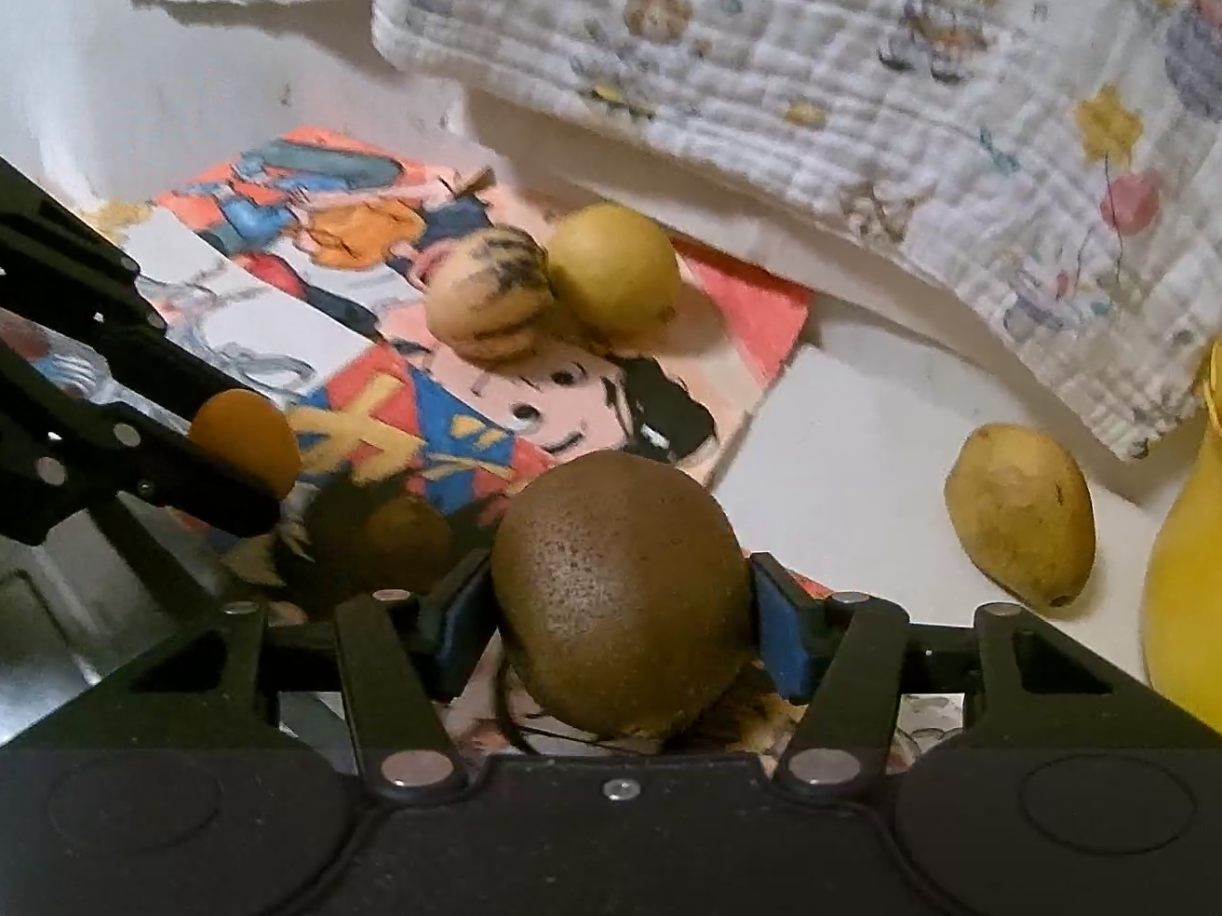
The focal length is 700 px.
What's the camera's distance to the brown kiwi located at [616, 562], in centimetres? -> about 11.8 cm
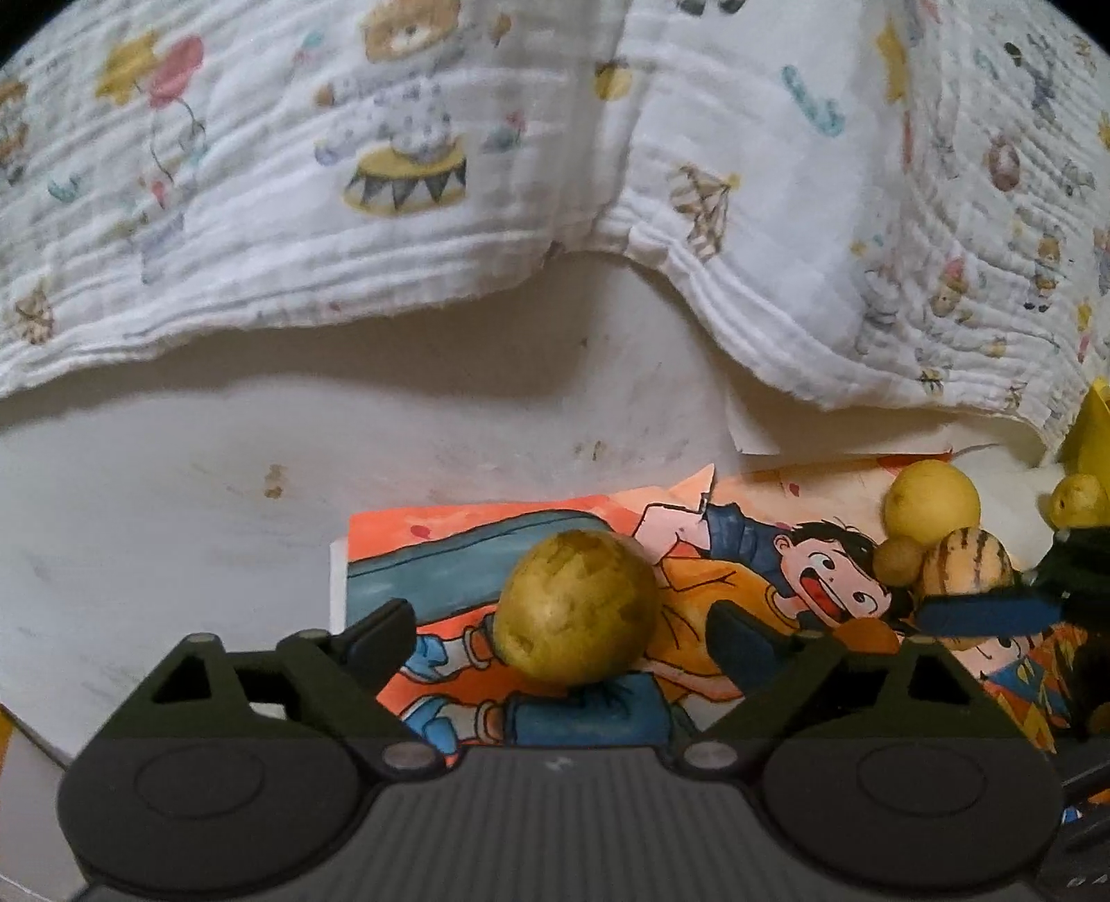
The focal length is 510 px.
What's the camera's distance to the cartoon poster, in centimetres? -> about 23.8 cm
